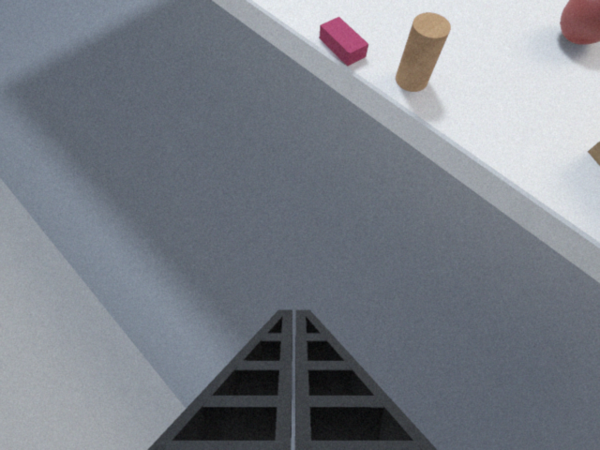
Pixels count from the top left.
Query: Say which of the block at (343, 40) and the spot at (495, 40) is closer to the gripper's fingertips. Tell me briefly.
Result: closer: the block at (343, 40)
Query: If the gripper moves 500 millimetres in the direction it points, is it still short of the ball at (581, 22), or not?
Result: No
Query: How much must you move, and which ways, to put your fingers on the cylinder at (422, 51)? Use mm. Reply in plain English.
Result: About 86 millimetres to the right, 84 millimetres up and 181 millimetres forward.
